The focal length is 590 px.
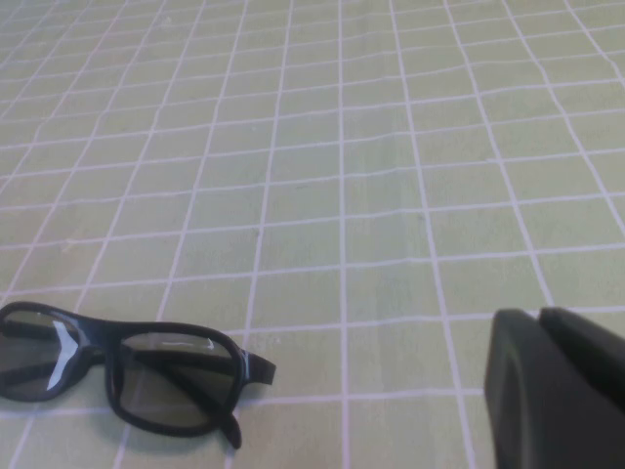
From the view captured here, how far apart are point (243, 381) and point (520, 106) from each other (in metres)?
0.31

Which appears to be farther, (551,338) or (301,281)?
(301,281)

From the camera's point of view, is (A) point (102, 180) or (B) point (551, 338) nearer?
(B) point (551, 338)

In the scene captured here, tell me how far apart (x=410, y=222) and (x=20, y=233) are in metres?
0.28

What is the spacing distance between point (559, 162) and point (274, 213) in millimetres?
198

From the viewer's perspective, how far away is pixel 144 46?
24.75 inches

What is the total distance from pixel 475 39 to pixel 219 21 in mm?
276

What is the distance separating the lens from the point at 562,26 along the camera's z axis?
544mm

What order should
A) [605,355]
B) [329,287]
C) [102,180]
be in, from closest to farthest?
[605,355] < [329,287] < [102,180]

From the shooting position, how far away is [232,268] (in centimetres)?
37.9

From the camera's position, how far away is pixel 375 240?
0.38 m

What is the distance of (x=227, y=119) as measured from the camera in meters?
0.50

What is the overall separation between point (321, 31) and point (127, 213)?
0.30m

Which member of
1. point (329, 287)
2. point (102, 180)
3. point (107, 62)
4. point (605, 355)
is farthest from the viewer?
point (107, 62)

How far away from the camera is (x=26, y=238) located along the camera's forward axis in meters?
0.42

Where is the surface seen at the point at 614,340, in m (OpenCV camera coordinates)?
(0.050, 0.015, 0.098)

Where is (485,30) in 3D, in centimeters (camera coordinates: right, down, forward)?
(16.4, -20.3, 56.0)

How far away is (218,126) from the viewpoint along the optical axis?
1.633 feet

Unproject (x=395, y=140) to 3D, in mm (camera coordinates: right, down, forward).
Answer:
(65, -82, 455)

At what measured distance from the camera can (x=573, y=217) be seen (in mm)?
370

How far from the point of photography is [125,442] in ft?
1.00

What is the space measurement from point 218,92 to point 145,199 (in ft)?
0.50

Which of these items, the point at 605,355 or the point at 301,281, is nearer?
the point at 605,355
